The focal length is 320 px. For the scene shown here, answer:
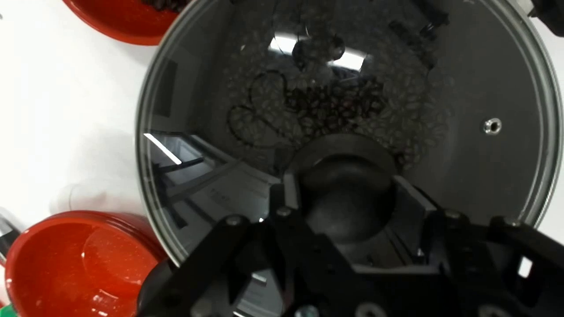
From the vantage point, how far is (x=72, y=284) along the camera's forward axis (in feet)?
1.125

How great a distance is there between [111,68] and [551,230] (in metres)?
0.441

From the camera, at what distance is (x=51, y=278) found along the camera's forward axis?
0.328 metres

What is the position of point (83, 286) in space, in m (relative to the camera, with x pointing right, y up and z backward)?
(-0.215, -0.137, -0.349)

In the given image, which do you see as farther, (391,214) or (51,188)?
(51,188)

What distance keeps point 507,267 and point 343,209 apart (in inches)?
2.56

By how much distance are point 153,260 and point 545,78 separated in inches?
11.99

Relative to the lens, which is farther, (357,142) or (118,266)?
(118,266)

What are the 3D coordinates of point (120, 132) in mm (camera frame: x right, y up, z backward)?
(-160, 27, -321)

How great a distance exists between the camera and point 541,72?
181 mm

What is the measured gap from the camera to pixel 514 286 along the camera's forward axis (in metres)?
0.119

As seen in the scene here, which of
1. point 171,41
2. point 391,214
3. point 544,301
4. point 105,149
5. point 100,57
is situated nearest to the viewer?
point 544,301

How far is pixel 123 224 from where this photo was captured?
282 millimetres

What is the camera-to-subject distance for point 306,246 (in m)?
0.098

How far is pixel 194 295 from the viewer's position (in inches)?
3.32

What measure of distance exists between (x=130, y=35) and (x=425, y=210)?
240 millimetres

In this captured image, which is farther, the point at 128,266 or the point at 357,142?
the point at 128,266

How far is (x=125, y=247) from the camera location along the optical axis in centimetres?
34.1

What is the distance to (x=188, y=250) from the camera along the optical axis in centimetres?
22.1

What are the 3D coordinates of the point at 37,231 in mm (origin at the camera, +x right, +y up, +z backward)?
(-215, -63, -284)

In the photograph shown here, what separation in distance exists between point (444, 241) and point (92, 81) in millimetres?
328

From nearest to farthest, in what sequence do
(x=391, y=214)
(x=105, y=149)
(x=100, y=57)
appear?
(x=391, y=214)
(x=100, y=57)
(x=105, y=149)

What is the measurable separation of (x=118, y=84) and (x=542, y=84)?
0.330 m
